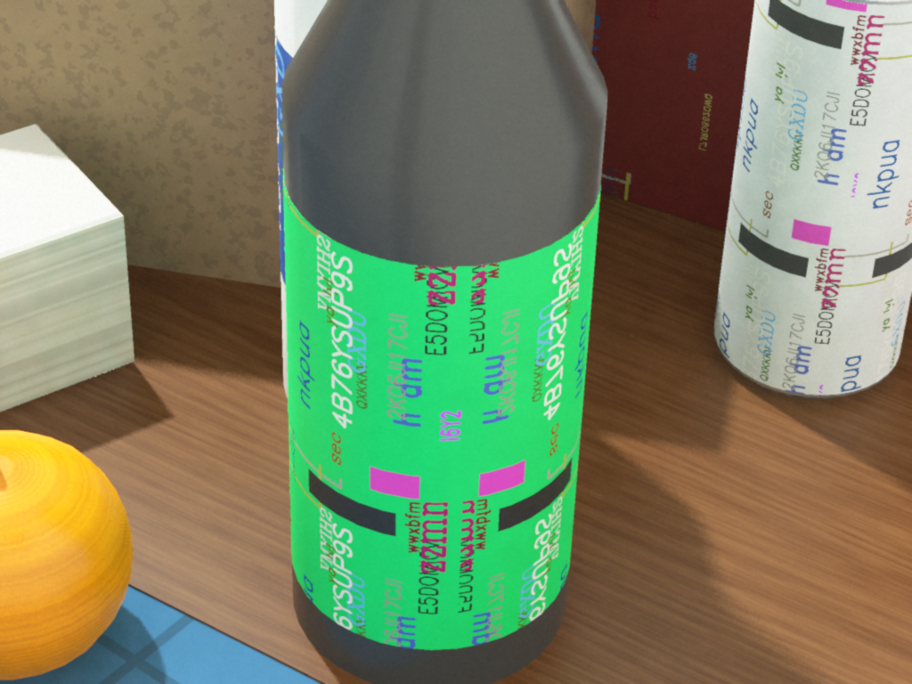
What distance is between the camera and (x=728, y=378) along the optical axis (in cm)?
65.2

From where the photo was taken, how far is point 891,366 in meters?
0.65

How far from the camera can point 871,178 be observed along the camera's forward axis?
0.59 m

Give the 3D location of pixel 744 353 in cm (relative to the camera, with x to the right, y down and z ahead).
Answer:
(8.0, 0.3, 64.2)

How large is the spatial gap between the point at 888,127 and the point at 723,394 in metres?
0.10

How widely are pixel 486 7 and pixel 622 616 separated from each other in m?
0.18

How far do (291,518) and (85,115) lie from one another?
0.16 m

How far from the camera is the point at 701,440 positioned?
2.068ft

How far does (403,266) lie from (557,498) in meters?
0.09

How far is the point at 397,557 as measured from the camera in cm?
52.8

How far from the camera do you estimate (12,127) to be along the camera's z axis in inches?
26.09

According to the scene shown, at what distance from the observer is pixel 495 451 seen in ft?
1.67

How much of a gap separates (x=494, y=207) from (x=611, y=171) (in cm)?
25.0

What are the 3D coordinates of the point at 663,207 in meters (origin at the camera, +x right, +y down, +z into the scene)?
(0.064, -0.041, 0.712)

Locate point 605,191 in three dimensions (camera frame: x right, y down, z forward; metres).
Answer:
(0.047, -0.047, 0.719)

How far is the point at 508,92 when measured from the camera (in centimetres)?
46.1

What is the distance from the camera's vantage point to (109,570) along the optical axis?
53.7cm

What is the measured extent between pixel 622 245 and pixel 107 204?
0.17m
